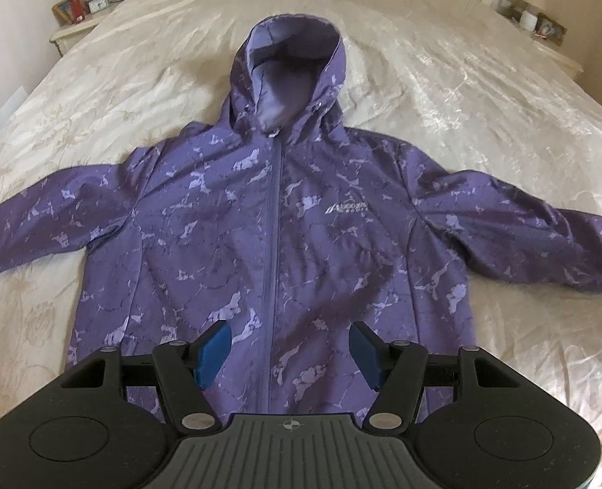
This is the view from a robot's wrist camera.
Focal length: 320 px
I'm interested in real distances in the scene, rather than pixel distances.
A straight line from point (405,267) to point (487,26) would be 99.7 centimetres long.
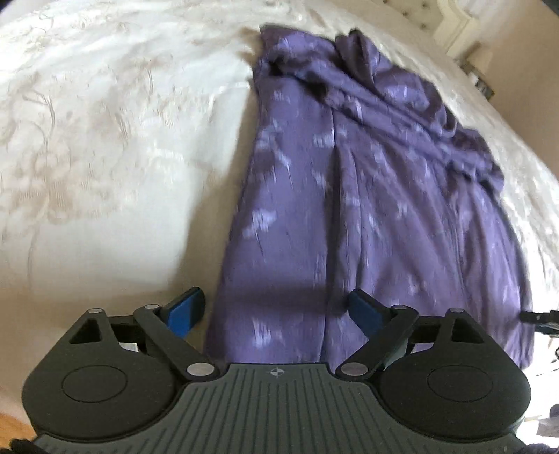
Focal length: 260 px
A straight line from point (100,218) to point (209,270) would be 7.2 centimetres long.
